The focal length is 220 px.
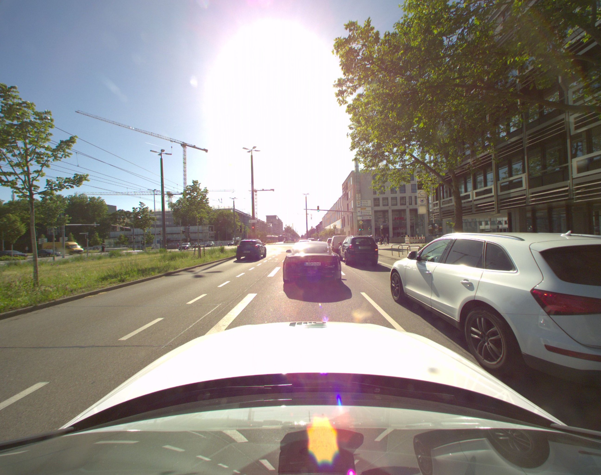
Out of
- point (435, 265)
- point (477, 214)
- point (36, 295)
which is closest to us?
point (435, 265)

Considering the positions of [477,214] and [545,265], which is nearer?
[545,265]

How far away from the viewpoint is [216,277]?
9.31 metres

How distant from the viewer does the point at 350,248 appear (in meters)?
12.3

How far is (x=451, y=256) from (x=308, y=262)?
153 inches

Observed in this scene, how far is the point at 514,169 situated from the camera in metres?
18.2

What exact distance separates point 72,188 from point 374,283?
10512mm

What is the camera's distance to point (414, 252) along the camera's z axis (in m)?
4.59

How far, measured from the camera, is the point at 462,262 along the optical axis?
3615 mm

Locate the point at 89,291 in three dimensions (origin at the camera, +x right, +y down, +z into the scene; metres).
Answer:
(-6.17, 1.57, 6.45)

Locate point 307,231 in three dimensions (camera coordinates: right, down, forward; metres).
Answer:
(0.85, -1.33, 67.69)

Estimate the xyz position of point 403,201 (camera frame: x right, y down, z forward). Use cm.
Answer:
(2876, -1010, 6578)

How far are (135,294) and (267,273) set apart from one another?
4.93 m

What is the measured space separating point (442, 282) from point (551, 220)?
23.2 metres

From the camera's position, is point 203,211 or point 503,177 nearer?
point 203,211

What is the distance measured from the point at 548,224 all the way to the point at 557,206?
1.44 m

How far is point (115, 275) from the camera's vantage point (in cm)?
874

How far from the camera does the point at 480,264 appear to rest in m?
2.91

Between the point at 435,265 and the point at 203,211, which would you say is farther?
the point at 203,211

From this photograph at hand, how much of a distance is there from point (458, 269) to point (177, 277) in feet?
31.9

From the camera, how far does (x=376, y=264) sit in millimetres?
12653

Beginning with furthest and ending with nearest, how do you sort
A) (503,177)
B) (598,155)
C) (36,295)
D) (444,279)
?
(503,177) > (598,155) > (36,295) > (444,279)

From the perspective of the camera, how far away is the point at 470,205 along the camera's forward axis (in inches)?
889
